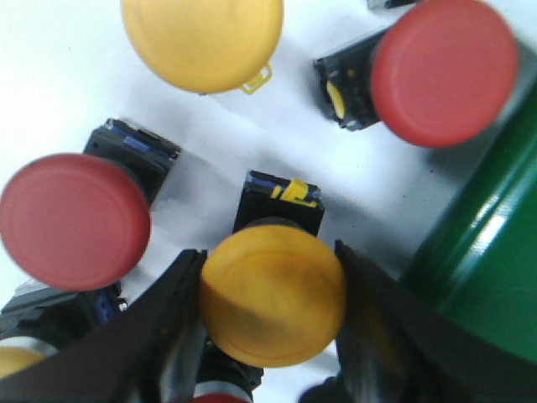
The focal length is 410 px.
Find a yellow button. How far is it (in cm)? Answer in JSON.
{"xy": [205, 45], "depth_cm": 9.9}
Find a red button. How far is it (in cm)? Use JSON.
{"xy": [75, 222], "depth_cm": 10.7}
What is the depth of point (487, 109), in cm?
11.0
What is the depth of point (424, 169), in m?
0.19
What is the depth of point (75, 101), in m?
0.17
